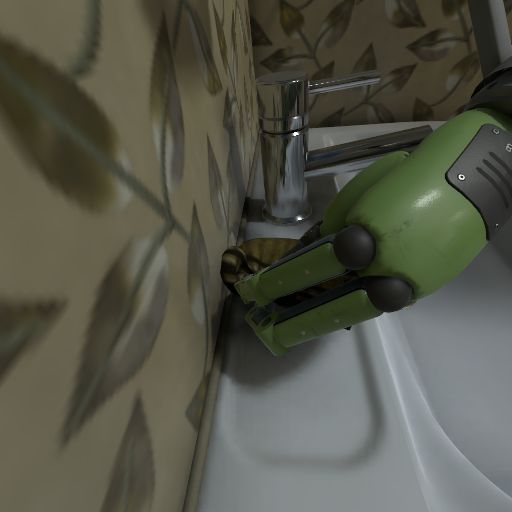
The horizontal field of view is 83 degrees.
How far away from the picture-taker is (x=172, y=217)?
0.12 metres

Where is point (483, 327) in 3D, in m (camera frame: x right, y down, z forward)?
(0.237, 0.074, 0.297)

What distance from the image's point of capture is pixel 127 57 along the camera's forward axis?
0.302 feet

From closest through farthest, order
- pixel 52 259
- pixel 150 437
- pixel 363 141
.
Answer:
pixel 52 259
pixel 150 437
pixel 363 141

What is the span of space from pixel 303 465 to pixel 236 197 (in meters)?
0.21

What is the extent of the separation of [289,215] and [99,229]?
21.8 cm

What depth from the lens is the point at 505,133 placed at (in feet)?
0.38

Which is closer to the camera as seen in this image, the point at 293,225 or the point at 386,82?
the point at 293,225

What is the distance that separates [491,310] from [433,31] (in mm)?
394

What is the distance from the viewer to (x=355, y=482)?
129mm

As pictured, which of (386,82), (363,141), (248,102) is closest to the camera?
(363,141)

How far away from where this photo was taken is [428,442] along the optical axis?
0.17m

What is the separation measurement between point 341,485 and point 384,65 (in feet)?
1.74

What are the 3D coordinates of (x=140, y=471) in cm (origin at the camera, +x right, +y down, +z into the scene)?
(-3.8, 7.0, 9.3)

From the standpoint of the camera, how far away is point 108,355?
0.08m

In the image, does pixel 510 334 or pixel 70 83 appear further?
pixel 510 334

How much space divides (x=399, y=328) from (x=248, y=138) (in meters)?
0.29

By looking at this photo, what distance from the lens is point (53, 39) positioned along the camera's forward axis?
0.06m

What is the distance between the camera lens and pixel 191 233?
0.15 meters

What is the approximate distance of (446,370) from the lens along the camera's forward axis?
0.879 feet

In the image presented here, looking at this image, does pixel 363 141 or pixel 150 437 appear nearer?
pixel 150 437

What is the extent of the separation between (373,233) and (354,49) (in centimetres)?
45.7

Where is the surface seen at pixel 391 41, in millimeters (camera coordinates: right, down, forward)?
(200, -316, 421)
